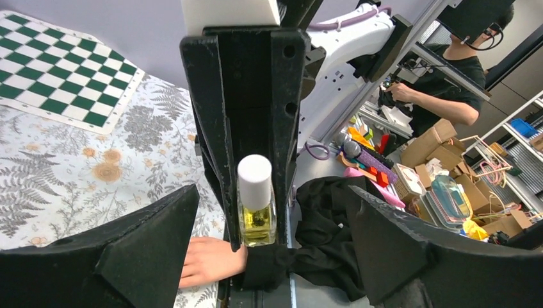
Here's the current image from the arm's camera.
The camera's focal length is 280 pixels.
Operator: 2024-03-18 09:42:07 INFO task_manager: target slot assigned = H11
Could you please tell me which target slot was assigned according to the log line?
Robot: The assigned target slot is H11.
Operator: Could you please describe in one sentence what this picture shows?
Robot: A black gripper is holding a small bottle with a white cap above a table with a floral-patterned cover, with a person and cluttered boxes and shelves in the background.
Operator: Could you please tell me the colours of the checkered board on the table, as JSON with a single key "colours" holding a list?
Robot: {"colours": ["green", "white"]}
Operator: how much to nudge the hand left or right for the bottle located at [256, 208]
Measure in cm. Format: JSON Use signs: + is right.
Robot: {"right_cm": -0.6}
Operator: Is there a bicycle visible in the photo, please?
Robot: No, there is no bicycle visible in the photo.
